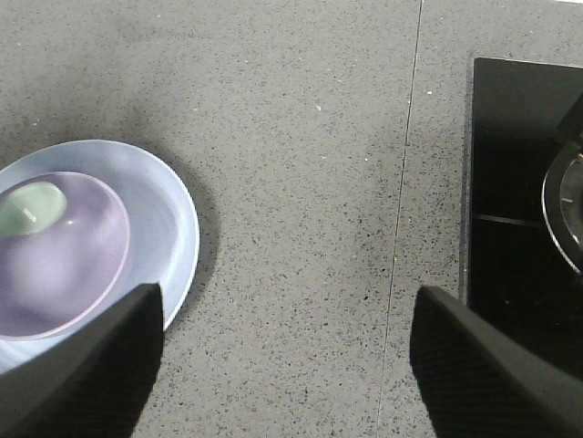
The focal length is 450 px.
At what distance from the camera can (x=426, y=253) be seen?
386mm

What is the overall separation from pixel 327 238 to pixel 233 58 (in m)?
0.242

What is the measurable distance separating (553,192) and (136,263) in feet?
1.194

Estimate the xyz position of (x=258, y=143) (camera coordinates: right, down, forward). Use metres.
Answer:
(-0.034, -0.061, 0.449)

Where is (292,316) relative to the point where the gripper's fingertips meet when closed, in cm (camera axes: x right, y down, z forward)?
(0.1, 6.0, 24.6)

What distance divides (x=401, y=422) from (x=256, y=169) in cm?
24.6

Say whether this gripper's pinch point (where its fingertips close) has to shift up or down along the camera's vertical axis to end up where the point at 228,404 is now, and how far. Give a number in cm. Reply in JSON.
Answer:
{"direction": "down", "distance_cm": 11.9}

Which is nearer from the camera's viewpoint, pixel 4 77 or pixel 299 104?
pixel 299 104

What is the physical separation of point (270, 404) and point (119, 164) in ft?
0.829

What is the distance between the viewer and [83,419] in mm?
74

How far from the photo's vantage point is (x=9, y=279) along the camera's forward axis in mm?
378

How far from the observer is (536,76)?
1.527 feet

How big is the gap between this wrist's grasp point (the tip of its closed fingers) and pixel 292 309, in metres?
0.254

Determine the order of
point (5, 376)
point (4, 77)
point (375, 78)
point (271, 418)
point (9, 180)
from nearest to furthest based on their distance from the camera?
point (5, 376) → point (271, 418) → point (9, 180) → point (375, 78) → point (4, 77)

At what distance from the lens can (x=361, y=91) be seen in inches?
18.61

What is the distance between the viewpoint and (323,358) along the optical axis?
0.350m

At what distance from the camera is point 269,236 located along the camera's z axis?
40.0 centimetres

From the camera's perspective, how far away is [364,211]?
1.335 feet

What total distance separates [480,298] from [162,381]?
0.845 ft

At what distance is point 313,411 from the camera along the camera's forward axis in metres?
0.333

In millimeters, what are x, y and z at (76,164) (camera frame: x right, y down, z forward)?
(-206, -38, 433)

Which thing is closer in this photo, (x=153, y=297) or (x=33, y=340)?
(x=153, y=297)

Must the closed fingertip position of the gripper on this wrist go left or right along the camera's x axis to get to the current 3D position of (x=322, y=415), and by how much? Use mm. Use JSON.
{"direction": "right", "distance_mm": 22}

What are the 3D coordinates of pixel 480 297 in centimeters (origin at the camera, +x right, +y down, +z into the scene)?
(15.1, 7.5, 36.4)

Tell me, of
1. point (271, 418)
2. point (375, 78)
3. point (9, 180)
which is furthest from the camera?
point (375, 78)

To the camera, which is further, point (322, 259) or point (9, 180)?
point (9, 180)

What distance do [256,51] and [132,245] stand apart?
0.270 metres
